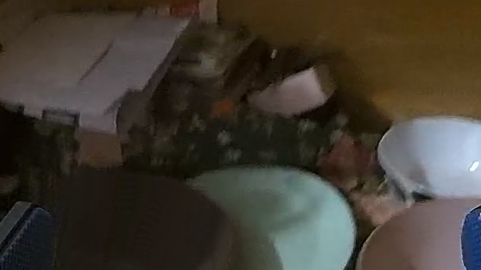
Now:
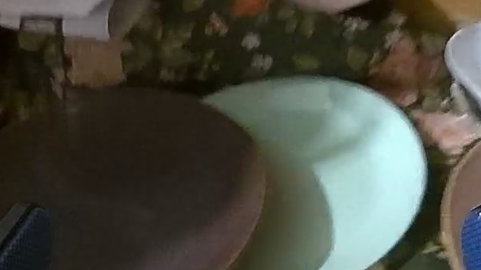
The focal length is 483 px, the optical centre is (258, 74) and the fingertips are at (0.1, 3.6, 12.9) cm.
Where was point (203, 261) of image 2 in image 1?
out of view
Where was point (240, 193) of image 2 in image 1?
[213, 250]
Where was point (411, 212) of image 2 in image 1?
[341, 268]
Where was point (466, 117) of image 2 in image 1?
[392, 197]
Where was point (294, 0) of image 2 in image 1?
[258, 106]
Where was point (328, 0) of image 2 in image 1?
[285, 106]
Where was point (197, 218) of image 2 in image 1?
[180, 266]
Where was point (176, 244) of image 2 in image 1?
out of view
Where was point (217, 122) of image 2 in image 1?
[196, 197]
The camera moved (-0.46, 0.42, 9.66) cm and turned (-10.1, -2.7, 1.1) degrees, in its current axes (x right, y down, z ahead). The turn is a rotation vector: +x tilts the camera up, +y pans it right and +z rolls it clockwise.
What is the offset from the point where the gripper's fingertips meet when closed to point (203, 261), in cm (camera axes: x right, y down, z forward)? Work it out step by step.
In image 1: out of view, so can't triangulate
Depth ≈ 22.4 cm
Right of the camera ≈ -2.7 cm
Down from the camera ≈ 9.2 cm
Offset = (right, down, depth) - fingertips = (-2.7, 9.2, 22.4) - (0.1, 3.6, 12.9) = (-2.8, 5.6, 9.5) cm
Between the fingers? no
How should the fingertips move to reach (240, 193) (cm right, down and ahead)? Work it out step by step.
In image 1: (213, 250)
Lens distortion: too large to triangulate
Depth ≈ 26.1 cm
Right of the camera ≈ -1.0 cm
Down from the camera ≈ 6.6 cm
Offset = (right, down, depth) - fingertips = (-1.0, 6.6, 26.1) - (0.1, 3.6, 12.9) = (-1.1, 3.0, 13.2) cm
Between the fingers? no
